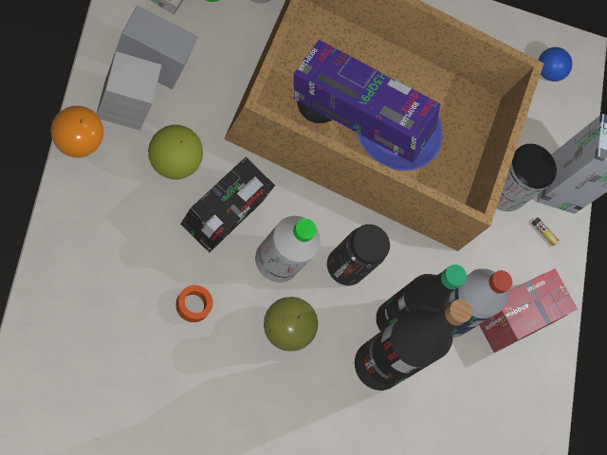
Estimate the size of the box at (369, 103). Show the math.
Actual size ≈ 21.7 cm
Endpoints: (299, 65), (431, 136)
Size in pixels = √((431 - 299)² + (136 - 65)²) = 150 px
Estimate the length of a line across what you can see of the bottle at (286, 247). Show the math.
Actual size ≈ 6.5 cm
Endpoints: (271, 232), (304, 265)
Size in pixels = √((304 - 271)² + (265 - 232)²) = 47 px
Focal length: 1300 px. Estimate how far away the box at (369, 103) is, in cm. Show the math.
Depth = focal length × actual size / size in pixels = 1300 × 21.7 / 150 = 188.1 cm
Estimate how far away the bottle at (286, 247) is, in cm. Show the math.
Depth = focal length × actual size / size in pixels = 1300 × 6.5 / 47 = 179.8 cm
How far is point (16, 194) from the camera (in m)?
2.671
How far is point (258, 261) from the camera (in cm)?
188.5
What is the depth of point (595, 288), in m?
3.008
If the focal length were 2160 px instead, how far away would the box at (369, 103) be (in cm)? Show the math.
Depth = focal length × actual size / size in pixels = 2160 × 21.7 / 150 = 312.5 cm
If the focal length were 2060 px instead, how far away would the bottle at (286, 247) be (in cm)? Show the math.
Depth = focal length × actual size / size in pixels = 2060 × 6.5 / 47 = 284.9 cm
